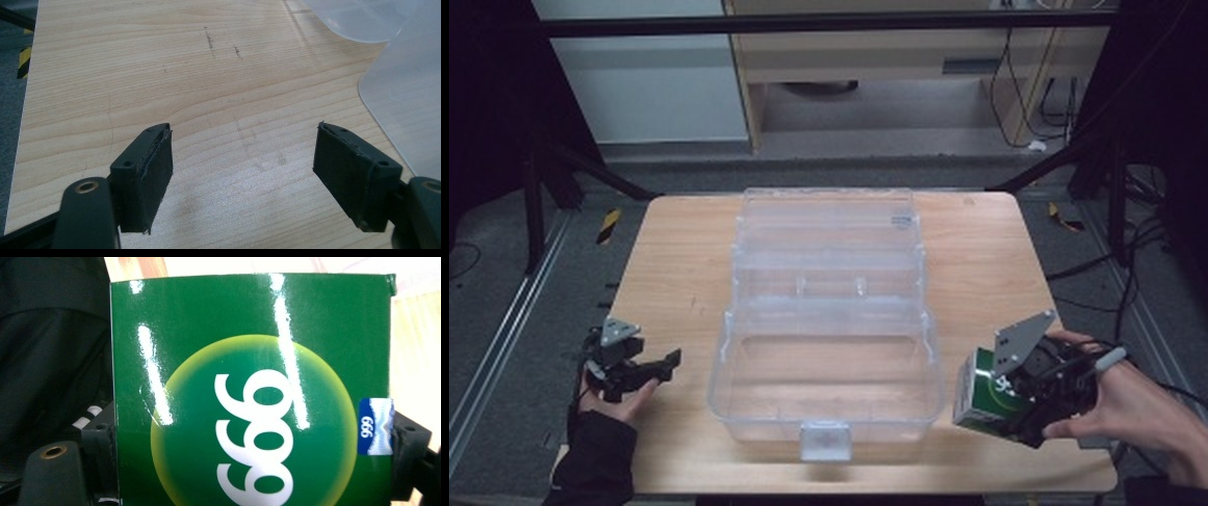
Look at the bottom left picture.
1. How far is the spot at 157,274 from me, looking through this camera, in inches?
10 in
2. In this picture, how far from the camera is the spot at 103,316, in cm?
29 cm
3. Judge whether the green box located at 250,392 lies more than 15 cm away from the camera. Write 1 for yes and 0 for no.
0
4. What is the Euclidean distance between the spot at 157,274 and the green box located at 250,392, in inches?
10 in
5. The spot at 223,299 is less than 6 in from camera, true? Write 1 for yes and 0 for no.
1
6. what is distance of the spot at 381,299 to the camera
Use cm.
6 cm
